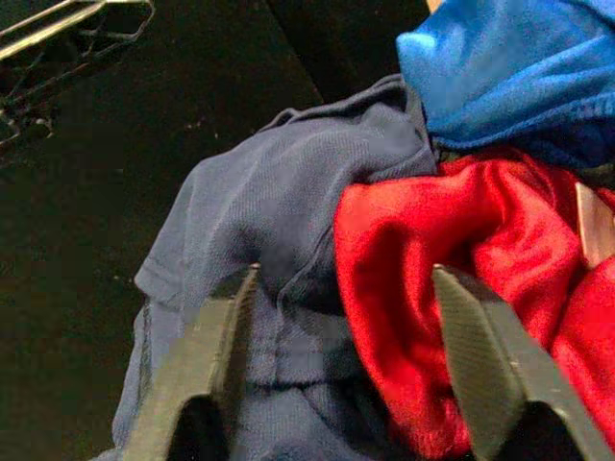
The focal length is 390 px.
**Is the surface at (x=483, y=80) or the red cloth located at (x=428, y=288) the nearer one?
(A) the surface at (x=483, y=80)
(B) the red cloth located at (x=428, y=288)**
(B) the red cloth located at (x=428, y=288)

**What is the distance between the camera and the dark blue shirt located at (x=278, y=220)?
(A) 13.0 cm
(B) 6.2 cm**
(A) 13.0 cm

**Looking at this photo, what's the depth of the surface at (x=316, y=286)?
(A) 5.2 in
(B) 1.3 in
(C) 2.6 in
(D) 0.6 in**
(A) 5.2 in

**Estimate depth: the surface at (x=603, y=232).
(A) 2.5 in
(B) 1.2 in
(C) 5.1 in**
(C) 5.1 in

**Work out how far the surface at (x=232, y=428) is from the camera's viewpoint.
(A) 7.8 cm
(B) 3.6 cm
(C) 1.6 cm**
(A) 7.8 cm

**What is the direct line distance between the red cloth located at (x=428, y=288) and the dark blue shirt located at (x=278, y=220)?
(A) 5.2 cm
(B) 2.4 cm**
(A) 5.2 cm

